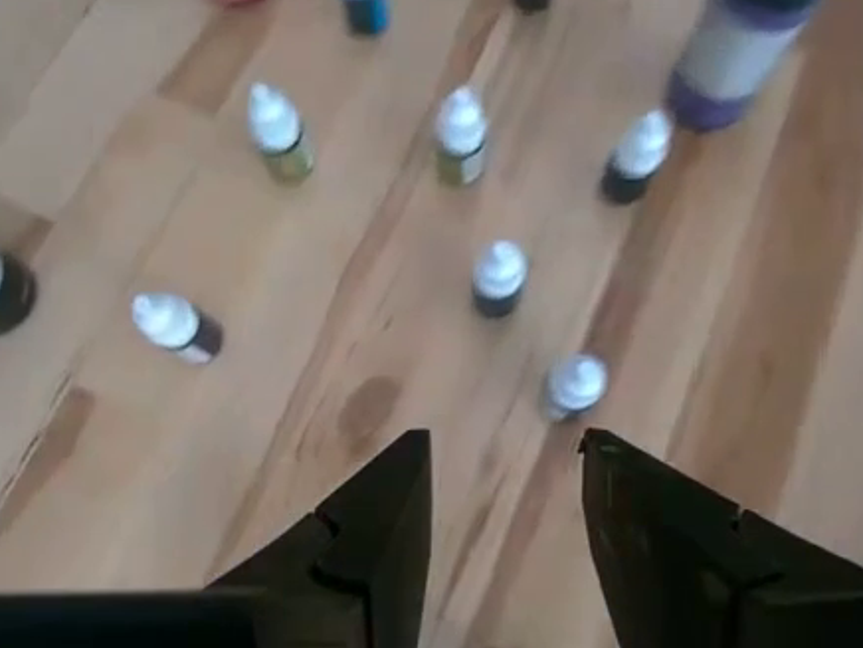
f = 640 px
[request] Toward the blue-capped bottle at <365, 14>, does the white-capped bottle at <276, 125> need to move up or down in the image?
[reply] up
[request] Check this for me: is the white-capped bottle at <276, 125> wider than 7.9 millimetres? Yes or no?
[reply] yes
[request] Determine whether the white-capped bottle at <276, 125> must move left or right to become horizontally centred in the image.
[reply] right
